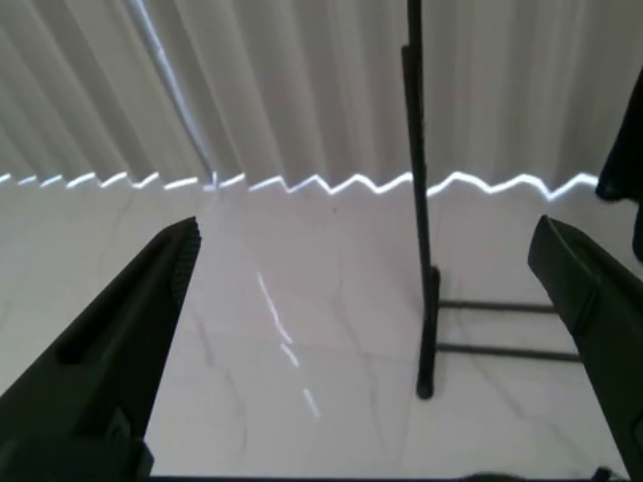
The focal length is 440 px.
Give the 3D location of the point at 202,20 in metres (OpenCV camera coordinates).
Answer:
(-0.355, -0.662, 1.303)

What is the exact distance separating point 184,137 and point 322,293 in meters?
0.83

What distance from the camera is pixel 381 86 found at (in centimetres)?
133.5

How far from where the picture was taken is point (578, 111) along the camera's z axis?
4.041 ft

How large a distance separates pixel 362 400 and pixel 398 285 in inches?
14.25

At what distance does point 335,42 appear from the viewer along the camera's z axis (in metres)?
1.27

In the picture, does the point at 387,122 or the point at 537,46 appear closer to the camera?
the point at 537,46

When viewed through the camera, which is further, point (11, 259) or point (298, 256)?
point (11, 259)

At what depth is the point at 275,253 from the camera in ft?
4.69

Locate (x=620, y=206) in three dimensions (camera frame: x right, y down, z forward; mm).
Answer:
(927, -105, 1301)

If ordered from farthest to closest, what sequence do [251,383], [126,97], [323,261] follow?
[126,97], [323,261], [251,383]

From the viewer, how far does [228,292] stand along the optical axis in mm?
1346

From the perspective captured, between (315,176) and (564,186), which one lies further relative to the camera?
(315,176)

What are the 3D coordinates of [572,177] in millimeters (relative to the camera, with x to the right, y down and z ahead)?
(811, -204, 1365)

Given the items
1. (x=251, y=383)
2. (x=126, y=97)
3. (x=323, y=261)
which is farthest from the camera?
(x=126, y=97)

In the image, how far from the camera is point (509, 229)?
132.6cm

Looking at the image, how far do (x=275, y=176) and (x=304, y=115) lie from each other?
0.30 metres

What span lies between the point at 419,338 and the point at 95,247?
1.22 meters

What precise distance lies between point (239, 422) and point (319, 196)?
827 mm

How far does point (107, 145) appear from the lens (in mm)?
1768

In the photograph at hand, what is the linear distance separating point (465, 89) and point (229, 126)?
0.80 meters

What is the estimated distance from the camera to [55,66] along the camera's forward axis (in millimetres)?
1541

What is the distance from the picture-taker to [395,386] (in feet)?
3.38
